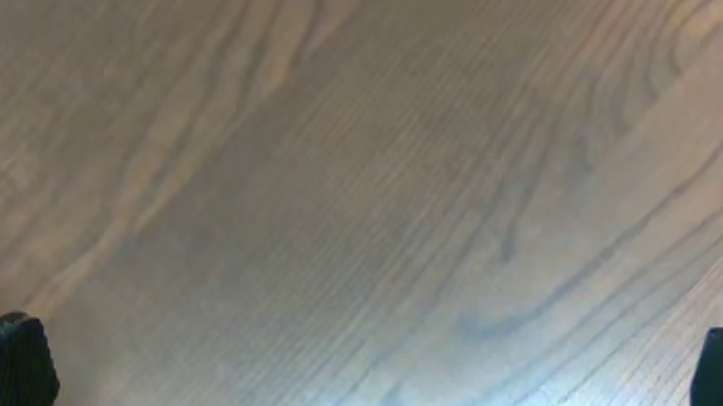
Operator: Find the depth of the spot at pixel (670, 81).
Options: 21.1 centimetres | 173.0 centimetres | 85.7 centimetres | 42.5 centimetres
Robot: 42.5 centimetres
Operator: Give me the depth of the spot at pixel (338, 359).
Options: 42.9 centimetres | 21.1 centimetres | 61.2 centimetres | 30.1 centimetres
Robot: 42.9 centimetres
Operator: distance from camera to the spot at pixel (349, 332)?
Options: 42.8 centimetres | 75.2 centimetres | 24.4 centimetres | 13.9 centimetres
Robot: 42.8 centimetres
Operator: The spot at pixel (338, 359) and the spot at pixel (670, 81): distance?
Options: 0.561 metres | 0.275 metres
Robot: 0.275 metres
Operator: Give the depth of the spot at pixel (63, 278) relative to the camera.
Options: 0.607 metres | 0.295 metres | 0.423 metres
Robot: 0.423 metres
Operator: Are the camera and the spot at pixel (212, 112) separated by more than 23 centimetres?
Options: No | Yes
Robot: Yes
